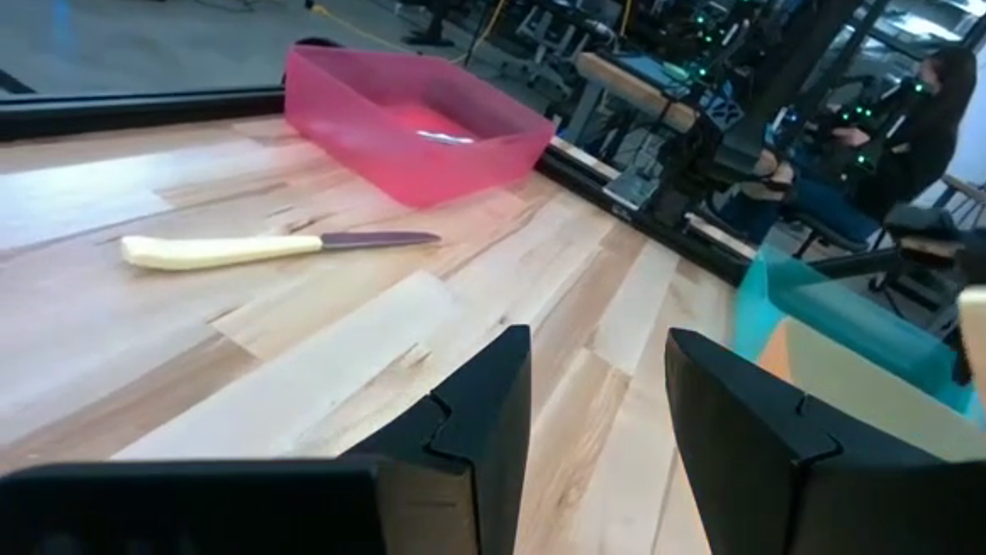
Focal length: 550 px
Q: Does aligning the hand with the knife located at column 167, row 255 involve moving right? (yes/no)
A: No.
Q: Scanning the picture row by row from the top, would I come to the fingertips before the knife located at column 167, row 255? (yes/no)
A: No.
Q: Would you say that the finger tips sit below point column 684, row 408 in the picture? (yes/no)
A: No.
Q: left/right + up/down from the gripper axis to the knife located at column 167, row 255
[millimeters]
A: 217mm left, then 46mm down.
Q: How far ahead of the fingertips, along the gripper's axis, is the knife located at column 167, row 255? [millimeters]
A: 180mm.
